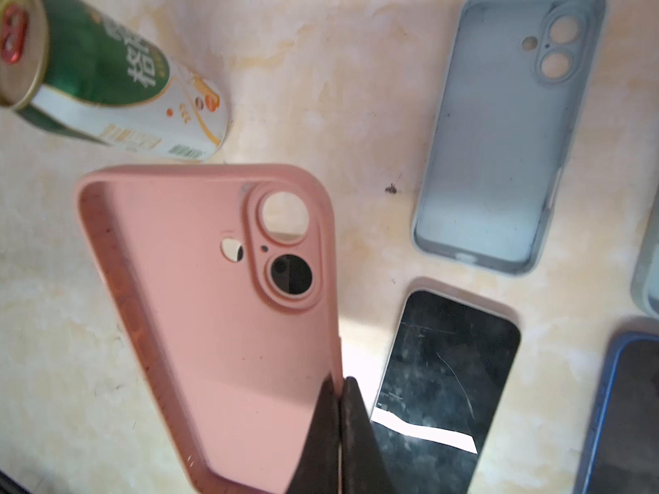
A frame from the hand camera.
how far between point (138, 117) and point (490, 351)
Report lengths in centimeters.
Around 24.6 centimeters, point to point.

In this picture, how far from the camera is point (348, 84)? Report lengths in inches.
Depth: 7.5 inches.

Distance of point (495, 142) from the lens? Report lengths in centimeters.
Roughly 16.2 centimeters from the viewpoint.

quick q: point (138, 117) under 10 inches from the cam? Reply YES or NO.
YES.

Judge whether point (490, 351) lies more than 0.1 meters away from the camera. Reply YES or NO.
YES.

